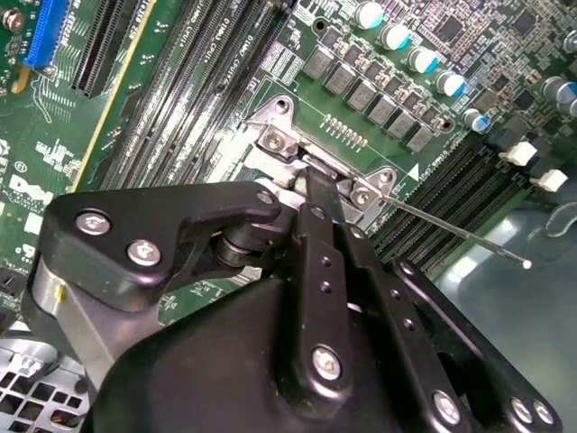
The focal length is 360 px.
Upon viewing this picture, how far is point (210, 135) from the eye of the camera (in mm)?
151

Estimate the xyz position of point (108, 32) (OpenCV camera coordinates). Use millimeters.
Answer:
(-63, -64, 125)

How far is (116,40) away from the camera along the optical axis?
0.130 meters

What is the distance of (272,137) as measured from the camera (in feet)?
0.483

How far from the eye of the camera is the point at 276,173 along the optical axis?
0.154 metres

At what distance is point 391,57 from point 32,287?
0.136m

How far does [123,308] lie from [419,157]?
0.437 ft

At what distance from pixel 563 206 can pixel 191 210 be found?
154 millimetres

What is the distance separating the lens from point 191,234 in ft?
0.308

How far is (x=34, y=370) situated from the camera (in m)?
0.244

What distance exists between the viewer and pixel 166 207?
0.089 m

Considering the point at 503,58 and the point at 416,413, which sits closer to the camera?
the point at 416,413

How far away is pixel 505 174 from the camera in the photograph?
0.491ft

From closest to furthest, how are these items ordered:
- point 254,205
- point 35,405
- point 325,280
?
point 325,280
point 254,205
point 35,405

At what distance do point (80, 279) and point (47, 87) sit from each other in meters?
0.111

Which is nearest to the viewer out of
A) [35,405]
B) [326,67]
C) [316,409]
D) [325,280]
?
[316,409]

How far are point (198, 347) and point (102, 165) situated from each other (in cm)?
10.7

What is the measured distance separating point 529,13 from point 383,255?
0.378ft

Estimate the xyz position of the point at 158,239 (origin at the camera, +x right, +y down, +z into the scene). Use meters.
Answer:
(-0.028, 0.006, 0.078)

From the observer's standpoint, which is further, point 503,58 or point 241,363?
point 503,58

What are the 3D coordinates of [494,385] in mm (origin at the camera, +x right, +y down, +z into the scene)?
(51, 42, 86)

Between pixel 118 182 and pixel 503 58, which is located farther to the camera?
pixel 118 182

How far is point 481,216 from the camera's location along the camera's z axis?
170 mm
